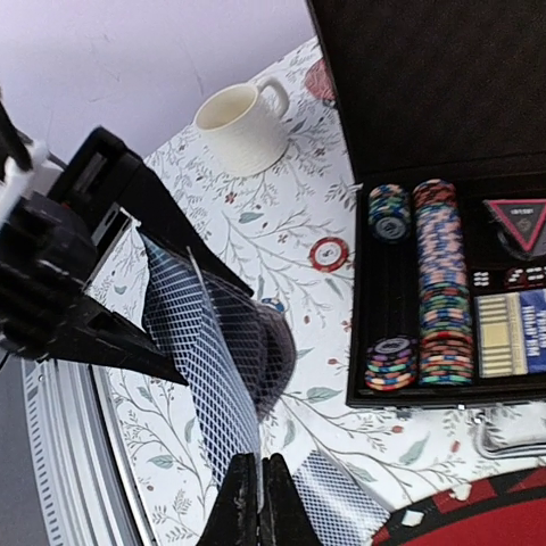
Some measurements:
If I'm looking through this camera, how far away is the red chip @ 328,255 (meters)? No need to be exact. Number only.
0.38
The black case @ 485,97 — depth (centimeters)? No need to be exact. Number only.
28
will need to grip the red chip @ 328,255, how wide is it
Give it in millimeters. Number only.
40
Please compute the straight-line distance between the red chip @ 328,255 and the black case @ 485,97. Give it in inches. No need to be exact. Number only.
9
